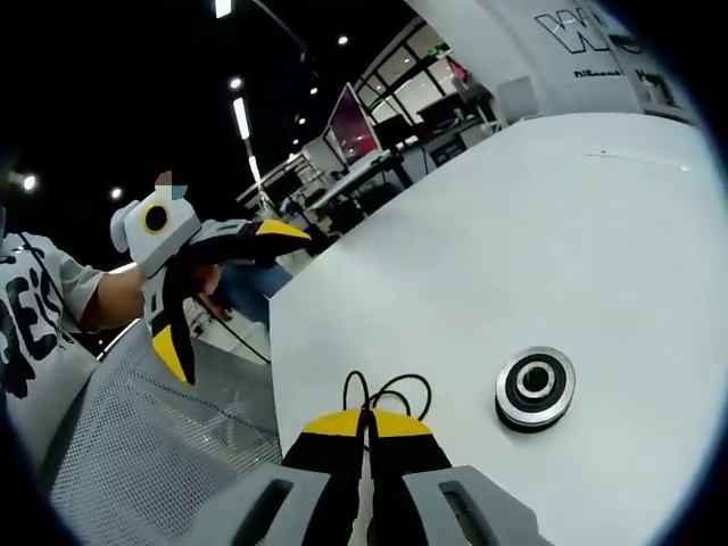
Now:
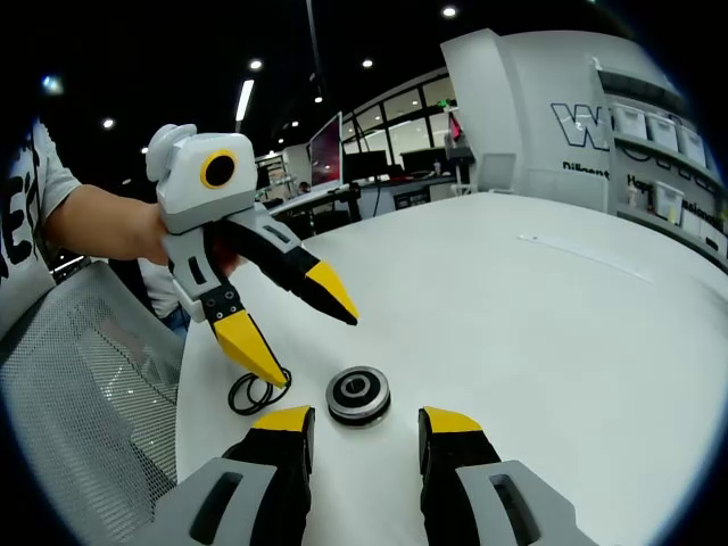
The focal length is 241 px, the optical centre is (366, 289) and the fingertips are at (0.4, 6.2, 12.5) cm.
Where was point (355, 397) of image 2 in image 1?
[538, 396]
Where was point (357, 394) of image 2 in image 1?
[541, 391]
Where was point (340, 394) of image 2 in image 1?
[517, 392]
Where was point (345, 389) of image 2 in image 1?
[522, 386]
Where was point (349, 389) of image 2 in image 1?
[527, 385]
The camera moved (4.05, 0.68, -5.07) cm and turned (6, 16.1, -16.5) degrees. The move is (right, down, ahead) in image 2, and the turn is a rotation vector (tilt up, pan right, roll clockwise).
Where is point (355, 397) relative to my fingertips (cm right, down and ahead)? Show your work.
Match in image 1: (538, 396)
Lens distortion: too large to triangulate
Depth ≈ 13.6 cm
Right of the camera ≈ -0.7 cm
Down from the camera ≈ 6.6 cm
From the fingertips = (right, down, depth) − fingertips = (-0.7, 6.6, 13.6) − (0.4, 6.2, 12.5) = (-1.1, 0.4, 1.1) cm
Between the fingers? maybe
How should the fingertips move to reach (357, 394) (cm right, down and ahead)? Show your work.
Match in image 1: (541, 391)
Lens distortion: too large to triangulate
Depth ≈ 13.8 cm
Right of the camera ≈ -0.5 cm
Down from the camera ≈ 6.4 cm
From the fingertips = (right, down, depth) − fingertips = (-0.5, 6.4, 13.8) − (0.4, 6.2, 12.5) = (-0.9, 0.2, 1.3) cm
Between the fingers? maybe
